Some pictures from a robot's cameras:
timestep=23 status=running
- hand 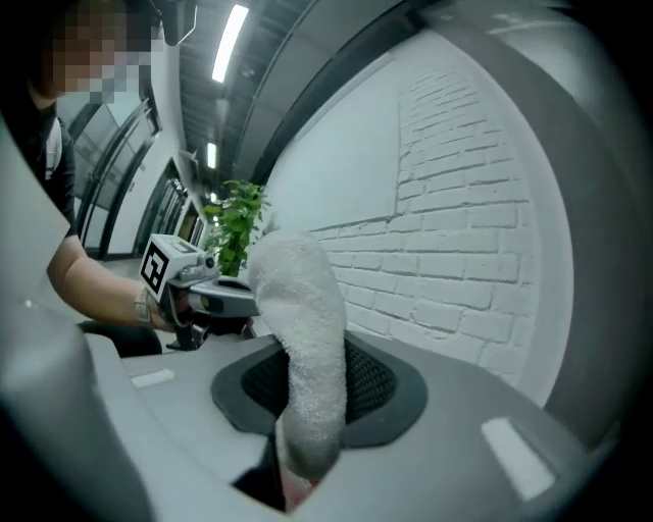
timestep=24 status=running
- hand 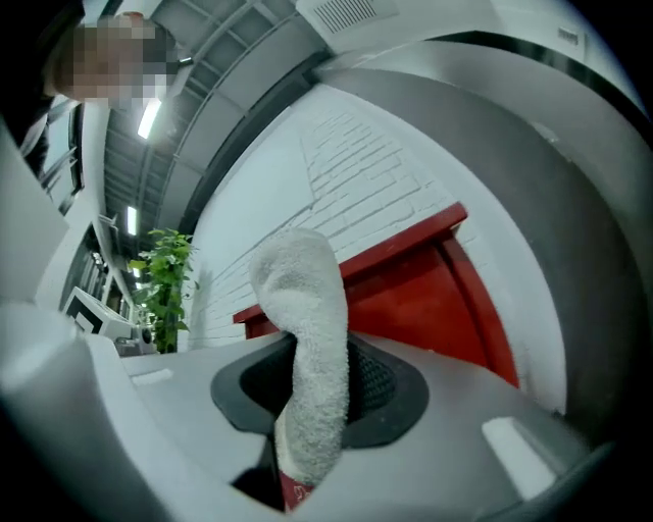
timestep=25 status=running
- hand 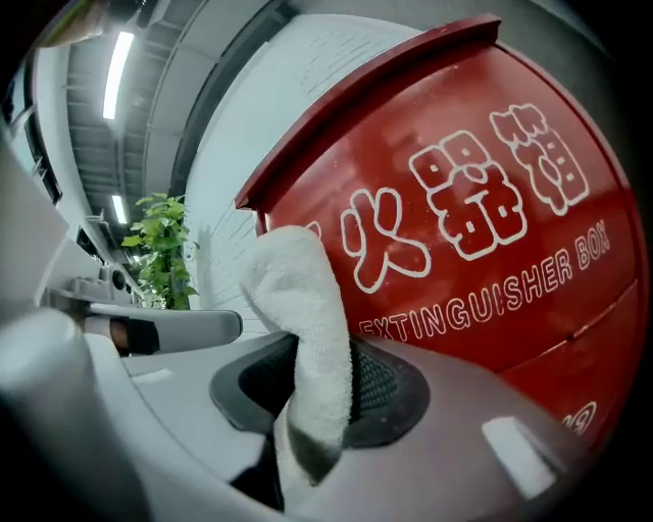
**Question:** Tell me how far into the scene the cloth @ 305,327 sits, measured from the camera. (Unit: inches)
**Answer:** about 3.1 in

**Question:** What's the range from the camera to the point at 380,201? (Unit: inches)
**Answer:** about 3.6 in

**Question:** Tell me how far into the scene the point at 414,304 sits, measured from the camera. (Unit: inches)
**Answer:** about 3.1 in

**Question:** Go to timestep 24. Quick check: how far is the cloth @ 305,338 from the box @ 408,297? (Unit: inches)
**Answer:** about 3.7 in

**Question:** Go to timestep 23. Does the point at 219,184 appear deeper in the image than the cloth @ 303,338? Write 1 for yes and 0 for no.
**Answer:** 1

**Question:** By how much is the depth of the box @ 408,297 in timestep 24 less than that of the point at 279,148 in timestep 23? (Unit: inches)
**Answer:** 103.3 in

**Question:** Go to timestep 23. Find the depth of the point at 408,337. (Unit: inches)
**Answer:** about 13.7 in

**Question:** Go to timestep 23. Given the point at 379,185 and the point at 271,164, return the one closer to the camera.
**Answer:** the point at 379,185

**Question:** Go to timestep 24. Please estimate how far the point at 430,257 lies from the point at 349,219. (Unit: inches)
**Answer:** about 15.0 in

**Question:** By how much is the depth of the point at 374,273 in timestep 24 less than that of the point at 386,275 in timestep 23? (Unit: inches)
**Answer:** 12.3 in

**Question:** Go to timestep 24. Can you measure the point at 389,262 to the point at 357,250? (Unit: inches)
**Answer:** about 11.7 in

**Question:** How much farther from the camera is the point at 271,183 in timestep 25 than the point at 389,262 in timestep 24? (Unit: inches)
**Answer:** 1.1 in

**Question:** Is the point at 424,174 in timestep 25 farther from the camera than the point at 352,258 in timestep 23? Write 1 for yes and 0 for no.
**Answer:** 0

